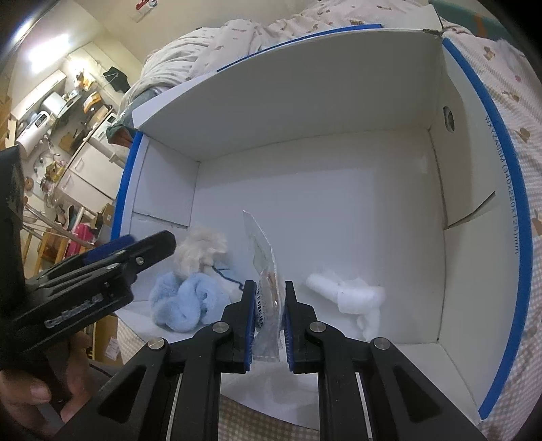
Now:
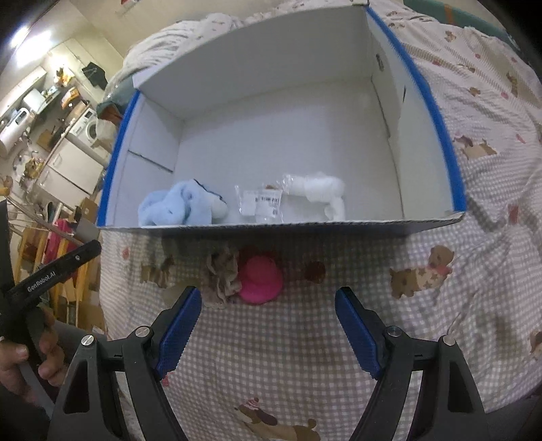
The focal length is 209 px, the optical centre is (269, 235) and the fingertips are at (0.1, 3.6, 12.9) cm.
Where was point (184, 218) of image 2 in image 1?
[198, 322]
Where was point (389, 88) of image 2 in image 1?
[459, 163]
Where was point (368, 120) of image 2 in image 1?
[423, 193]
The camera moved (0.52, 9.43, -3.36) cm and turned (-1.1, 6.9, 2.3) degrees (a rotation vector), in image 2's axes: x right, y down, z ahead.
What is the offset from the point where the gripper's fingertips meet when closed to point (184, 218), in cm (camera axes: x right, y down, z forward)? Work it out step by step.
Match in image 1: (198, 322)
Lens distortion: too large to triangulate
Depth by eye ≈ 20.1 cm
Right of the camera ≈ -8.7 cm
Down from the camera ≈ -1.7 cm
From the fingertips = (right, down, depth) - fingertips = (-8.7, -1.7, 20.1) - (0.1, 3.6, 12.9) = (-8.8, -5.3, 7.2) cm
Between the fingers? no
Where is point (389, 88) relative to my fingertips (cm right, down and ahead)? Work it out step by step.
Match in image 1: (459, 163)
Lens distortion: too large to triangulate
Depth by eye ≈ 14.9 cm
Right of the camera ≈ 12.4 cm
Down from the camera ≈ -15.2 cm
From the fingertips = (right, down, depth) - fingertips = (12.4, -15.2, 14.9) - (0.1, 3.6, 12.9) = (12.3, -18.8, 2.0) cm
Between the fingers? no
